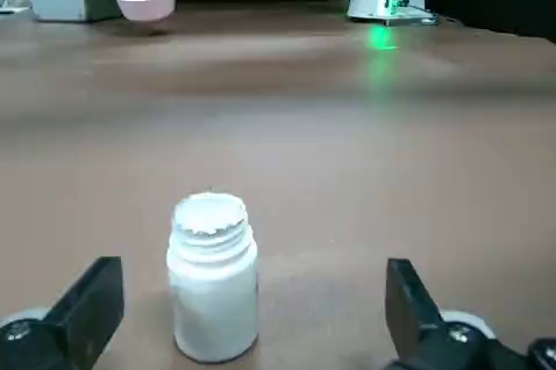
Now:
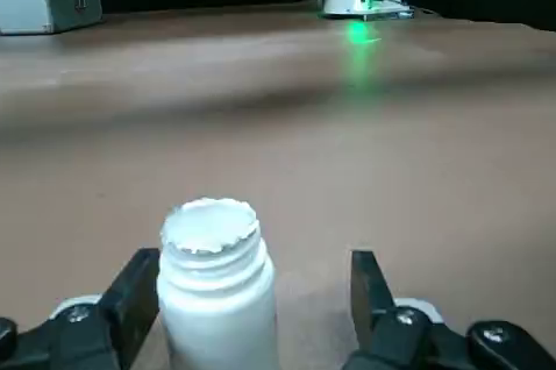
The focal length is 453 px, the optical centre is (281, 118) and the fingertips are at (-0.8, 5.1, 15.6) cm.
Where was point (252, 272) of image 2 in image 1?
[238, 251]
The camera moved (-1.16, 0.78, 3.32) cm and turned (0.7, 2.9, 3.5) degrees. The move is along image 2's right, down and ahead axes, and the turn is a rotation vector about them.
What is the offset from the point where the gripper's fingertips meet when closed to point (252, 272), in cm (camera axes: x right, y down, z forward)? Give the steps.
Same point in image 1: (238, 251)
Lens distortion: small
With the camera's turn undone = (238, 251) rotated by (-0.7, -2.9, -3.5) degrees = (223, 261)
Shift in x = 223 - 252 = -29 px
Pixels from centre = 223 - 281 = -58 px
Depth = (focal length * move right - pixels from centre * move ahead) / shift = (453 * (-1.16) - (-58) * 3.32) / (-29) = (-525.48 - (-192.56)) / (-29) = -332.92 / (-29) = 11.5 cm
Right of the camera = (x - centre x) * depth / focal length = (252 - 281) * 11.5 / 453 = -0.7 cm
Down from the camera = (y - centre y) * depth / focal length = (272 - 118) * 11.5 / 453 = 3.9 cm
From the fingertips = (right, down, depth) - fingertips = (-0.7, 3.9, 11.5) - (-0.8, 5.1, 15.6) = (0.1, -1.2, -4.1) cm
Would the fingertips close on that exact spot? maybe
